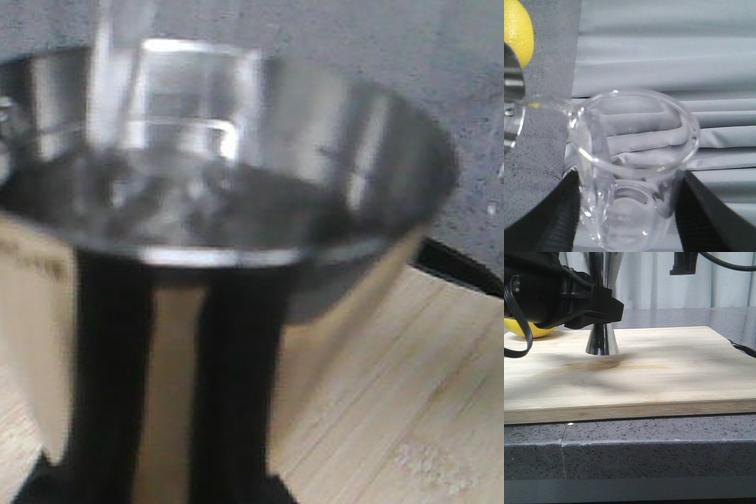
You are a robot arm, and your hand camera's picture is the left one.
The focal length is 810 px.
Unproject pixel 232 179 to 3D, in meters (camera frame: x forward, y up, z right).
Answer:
(0.110, 0.010, -0.003)

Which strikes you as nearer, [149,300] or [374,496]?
[149,300]

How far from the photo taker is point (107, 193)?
0.100 m

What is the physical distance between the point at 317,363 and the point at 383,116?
0.034m

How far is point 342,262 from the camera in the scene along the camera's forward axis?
0.233 feet

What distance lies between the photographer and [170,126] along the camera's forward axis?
4.00 inches

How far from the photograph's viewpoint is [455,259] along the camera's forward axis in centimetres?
31.4

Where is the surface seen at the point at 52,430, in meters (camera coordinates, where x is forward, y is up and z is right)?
(0.083, -0.019, -0.021)

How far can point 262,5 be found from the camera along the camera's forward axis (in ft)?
1.741

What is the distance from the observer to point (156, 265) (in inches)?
2.40

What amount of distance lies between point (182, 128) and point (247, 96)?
0.011 meters

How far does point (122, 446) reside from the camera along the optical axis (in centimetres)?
7.7

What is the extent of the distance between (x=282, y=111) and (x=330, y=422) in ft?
0.439

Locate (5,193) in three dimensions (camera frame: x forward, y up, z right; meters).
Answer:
(0.094, 0.007, -0.029)

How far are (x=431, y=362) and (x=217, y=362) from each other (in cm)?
19.4

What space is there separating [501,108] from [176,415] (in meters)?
0.414

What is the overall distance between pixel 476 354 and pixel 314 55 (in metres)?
0.263

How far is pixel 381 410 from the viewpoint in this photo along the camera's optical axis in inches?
9.19

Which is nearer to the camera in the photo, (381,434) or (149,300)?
(149,300)

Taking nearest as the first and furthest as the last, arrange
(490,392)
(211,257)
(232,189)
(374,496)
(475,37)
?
(211,257) → (232,189) → (374,496) → (490,392) → (475,37)

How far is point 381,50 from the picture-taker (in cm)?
49.7

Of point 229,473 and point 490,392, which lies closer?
point 229,473

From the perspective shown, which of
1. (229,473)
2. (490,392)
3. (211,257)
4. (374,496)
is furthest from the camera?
(490,392)
